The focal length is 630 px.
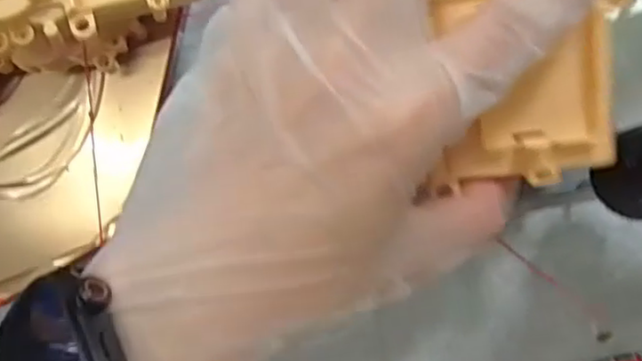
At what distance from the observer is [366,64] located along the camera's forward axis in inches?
6.24

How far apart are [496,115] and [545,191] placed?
9.9 centimetres

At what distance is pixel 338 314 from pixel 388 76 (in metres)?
0.067

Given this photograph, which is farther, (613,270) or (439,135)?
(613,270)

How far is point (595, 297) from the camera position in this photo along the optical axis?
0.960 ft

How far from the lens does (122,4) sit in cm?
21.8

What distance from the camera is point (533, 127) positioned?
19.9 cm

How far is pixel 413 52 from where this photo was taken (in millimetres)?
160

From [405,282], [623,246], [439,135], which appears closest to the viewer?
[439,135]

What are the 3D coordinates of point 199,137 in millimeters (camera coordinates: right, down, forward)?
(-35, -12, 174)

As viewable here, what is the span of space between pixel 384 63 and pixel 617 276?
18.5 cm

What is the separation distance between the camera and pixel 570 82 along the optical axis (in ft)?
0.644

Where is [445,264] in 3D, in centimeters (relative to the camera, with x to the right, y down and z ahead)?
(3.5, 2.4, 19.4)

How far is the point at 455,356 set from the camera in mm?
292

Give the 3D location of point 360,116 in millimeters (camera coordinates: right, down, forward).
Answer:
(9, -16, 156)

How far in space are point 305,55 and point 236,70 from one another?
2.3 cm

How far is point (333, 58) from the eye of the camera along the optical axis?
16.0 centimetres

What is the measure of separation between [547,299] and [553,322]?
10 millimetres

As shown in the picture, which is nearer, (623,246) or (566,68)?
(566,68)

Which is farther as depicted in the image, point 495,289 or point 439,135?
point 495,289

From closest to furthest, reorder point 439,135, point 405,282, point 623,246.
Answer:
point 439,135 → point 405,282 → point 623,246

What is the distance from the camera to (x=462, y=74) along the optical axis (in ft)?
0.526

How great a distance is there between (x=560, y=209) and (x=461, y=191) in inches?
3.98
